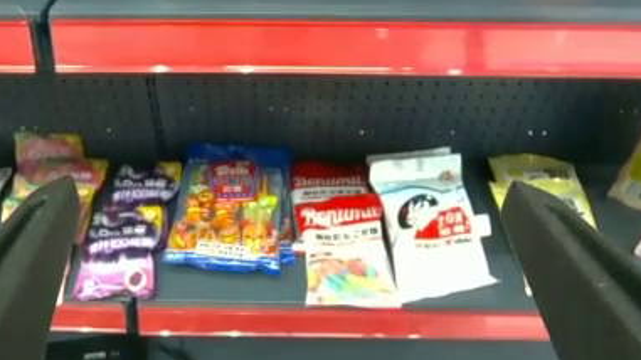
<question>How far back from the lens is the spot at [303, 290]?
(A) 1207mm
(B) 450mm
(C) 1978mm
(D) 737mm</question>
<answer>D</answer>
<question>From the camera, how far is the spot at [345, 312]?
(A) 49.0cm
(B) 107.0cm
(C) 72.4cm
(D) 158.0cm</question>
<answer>C</answer>
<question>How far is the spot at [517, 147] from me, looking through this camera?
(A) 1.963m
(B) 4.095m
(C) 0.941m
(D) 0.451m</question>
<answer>C</answer>
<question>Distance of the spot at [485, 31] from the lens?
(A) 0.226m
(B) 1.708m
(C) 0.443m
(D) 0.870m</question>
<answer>C</answer>
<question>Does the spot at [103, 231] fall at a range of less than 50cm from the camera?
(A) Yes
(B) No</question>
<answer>B</answer>
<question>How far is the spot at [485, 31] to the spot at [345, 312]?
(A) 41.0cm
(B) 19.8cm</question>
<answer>A</answer>
